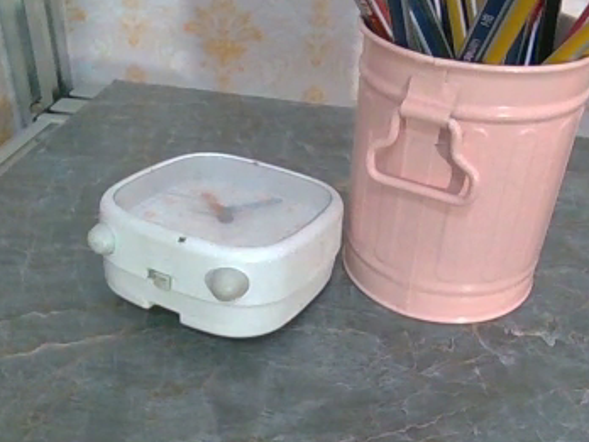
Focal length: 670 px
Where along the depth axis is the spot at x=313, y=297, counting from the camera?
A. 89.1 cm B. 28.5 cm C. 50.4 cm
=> B.
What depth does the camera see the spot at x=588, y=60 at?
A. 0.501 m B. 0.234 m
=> B.
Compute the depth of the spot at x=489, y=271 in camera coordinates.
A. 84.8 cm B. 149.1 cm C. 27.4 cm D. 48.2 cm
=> C.
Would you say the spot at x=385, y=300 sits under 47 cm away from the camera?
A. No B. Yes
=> B.
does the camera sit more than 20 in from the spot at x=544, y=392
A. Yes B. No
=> B.
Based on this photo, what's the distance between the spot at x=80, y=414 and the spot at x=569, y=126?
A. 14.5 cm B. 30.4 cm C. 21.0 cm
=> C.
